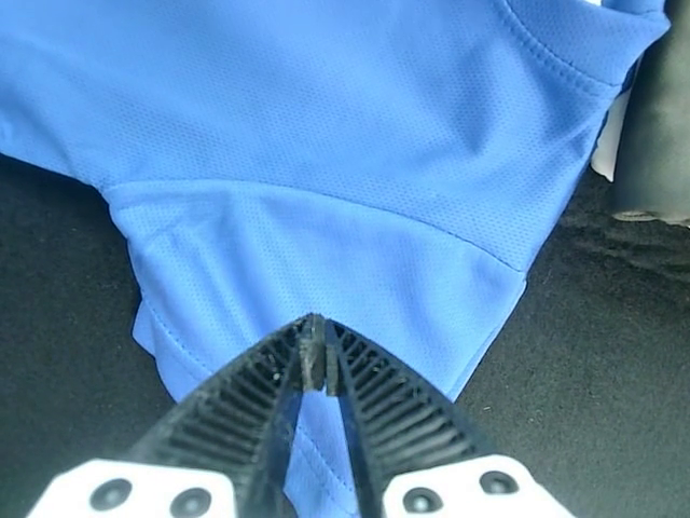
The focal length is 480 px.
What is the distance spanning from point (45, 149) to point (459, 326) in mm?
149

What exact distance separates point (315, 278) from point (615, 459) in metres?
0.15

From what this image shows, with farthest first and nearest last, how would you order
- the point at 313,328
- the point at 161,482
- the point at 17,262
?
the point at 17,262 > the point at 313,328 > the point at 161,482

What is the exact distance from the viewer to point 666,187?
0.526 ft

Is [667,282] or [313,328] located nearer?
[313,328]

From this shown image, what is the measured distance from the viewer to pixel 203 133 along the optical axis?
0.16 meters

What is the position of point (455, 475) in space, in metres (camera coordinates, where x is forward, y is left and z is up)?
(0.078, -0.016, -0.035)

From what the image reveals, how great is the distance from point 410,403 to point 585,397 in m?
0.14

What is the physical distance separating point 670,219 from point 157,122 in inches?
6.67

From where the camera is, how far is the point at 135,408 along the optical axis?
0.617ft

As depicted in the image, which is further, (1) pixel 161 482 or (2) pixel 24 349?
(2) pixel 24 349

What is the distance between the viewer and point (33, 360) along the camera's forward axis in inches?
7.24

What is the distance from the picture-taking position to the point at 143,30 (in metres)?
0.16

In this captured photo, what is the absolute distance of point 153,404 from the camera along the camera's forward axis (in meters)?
0.19

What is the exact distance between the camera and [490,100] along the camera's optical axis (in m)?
0.16

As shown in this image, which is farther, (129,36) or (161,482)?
(129,36)

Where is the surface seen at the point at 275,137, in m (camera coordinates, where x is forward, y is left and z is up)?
(0.161, 0.028, 0.040)

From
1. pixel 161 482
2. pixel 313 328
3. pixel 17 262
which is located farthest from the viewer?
pixel 17 262

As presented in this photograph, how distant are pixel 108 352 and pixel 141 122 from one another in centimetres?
8.8

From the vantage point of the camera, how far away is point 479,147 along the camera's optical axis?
0.16 meters

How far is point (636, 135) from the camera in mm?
168

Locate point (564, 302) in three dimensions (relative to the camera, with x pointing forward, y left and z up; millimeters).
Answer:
(199, -84, -18)

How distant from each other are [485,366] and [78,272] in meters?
0.16
